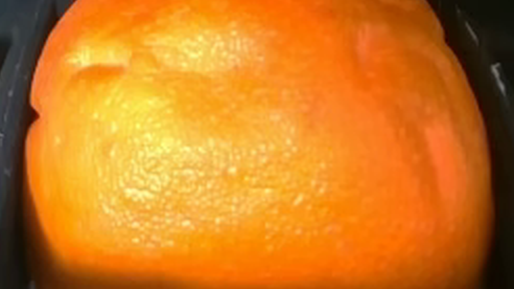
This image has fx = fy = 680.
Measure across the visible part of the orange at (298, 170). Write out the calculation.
Actual size ~ 6.0 cm
Endpoints: (26, 170), (489, 170)
Size in the image = 489 - 26 = 463 px
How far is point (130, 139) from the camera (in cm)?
8.0
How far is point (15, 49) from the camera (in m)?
0.107
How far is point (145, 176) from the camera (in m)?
0.078
